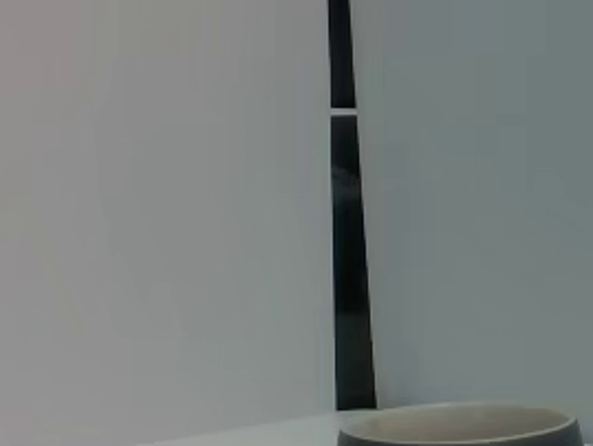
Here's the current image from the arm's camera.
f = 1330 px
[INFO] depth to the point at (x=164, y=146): 926mm
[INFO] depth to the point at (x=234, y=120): 961mm
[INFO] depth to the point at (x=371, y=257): 1023mm
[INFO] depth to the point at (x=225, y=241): 957mm
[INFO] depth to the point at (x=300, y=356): 998mm
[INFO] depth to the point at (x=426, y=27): 947mm
